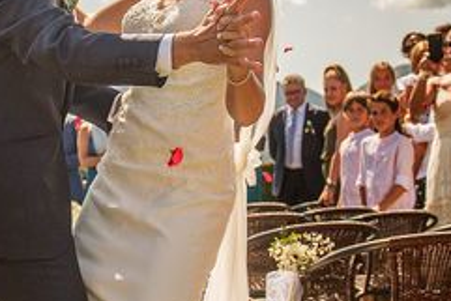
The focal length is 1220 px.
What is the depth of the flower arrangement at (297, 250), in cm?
641.4
